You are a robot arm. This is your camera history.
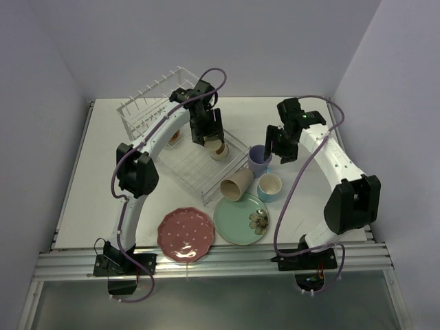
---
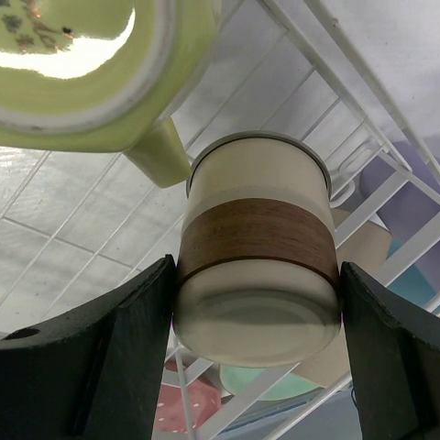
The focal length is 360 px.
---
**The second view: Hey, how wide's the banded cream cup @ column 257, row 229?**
Looks like 0.058 meters.

